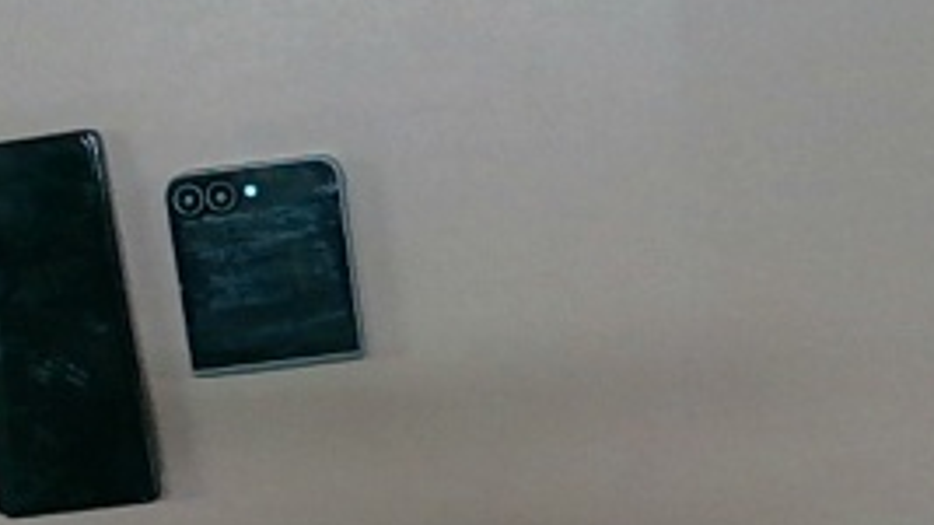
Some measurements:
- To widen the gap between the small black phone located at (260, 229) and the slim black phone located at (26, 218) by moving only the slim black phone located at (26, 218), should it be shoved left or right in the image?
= left
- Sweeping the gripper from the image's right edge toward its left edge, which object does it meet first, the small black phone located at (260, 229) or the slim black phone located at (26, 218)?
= the small black phone
